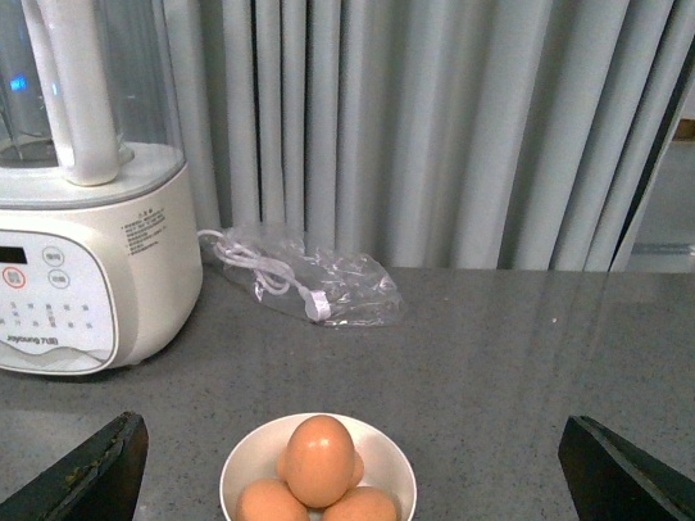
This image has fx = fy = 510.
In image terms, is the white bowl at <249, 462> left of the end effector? Yes.
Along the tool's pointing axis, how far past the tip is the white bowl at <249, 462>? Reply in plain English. In the pointing direction, the distance still to close between the jaws and the white bowl at <249, 462> is 167 millimetres.
